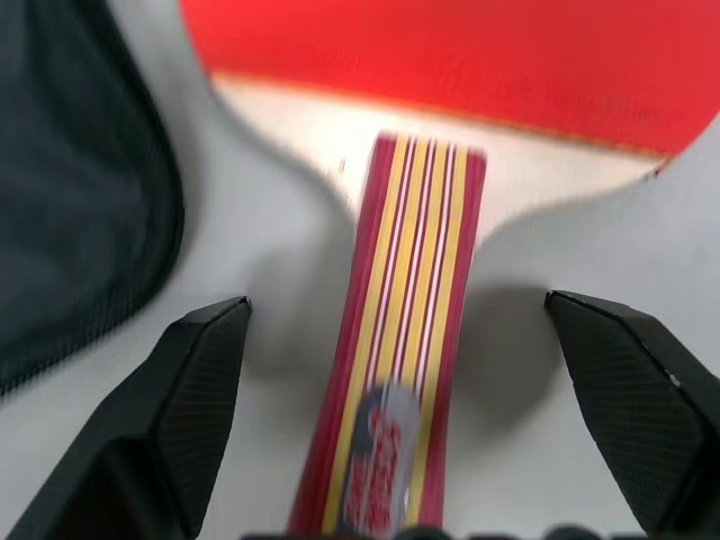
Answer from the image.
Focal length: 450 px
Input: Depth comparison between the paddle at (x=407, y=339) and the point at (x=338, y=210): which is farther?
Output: point at (x=338, y=210)
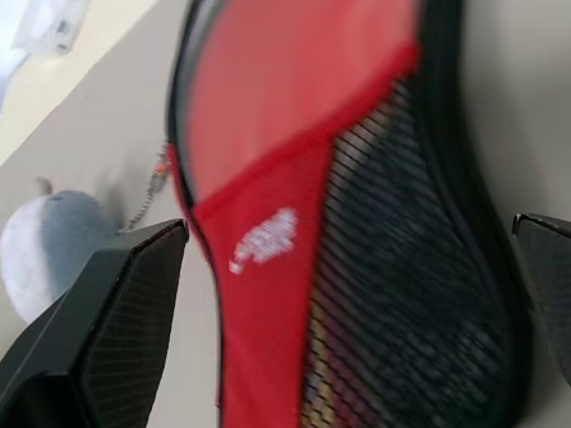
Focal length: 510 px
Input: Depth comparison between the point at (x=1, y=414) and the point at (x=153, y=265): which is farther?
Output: point at (x=153, y=265)
